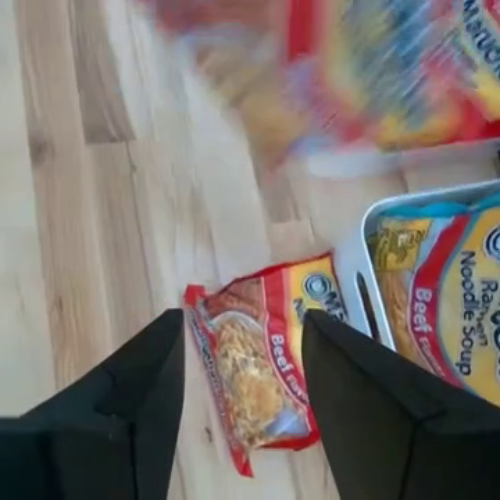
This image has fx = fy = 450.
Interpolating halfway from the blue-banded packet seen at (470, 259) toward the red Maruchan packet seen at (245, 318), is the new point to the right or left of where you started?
Left.
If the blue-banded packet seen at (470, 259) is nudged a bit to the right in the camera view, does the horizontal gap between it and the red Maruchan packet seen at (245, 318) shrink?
No.
